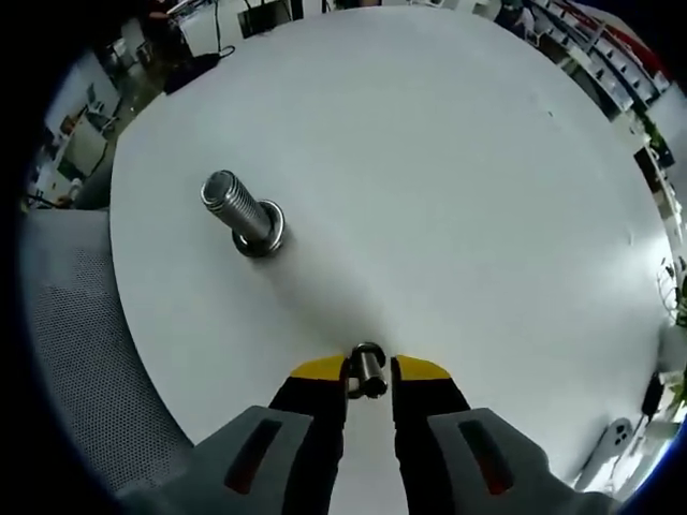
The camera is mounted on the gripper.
- measured distance point 376,87 to point 274,218 (cm): 19.1
- distance camera to point 274,218 (cm): 13.5
- d(point 378,144, point 243,319) (cm): 17.5
